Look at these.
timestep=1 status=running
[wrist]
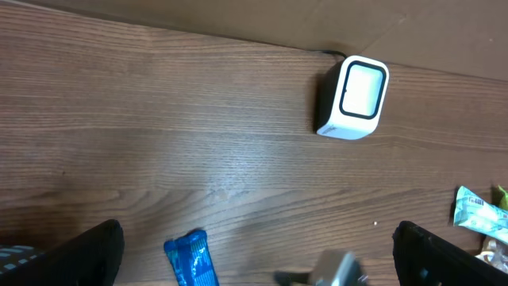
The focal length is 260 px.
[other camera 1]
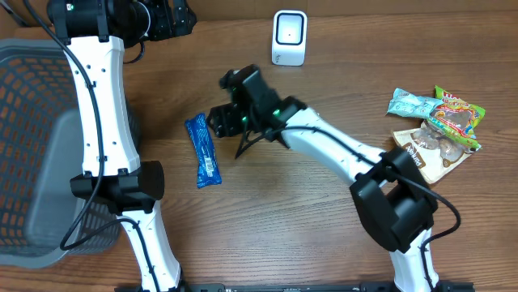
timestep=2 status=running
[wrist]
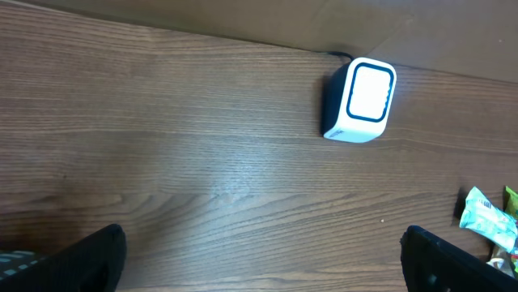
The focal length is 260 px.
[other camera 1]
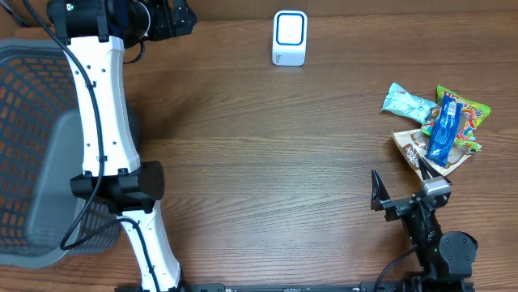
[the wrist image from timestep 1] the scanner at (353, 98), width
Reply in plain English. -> roughly 116mm
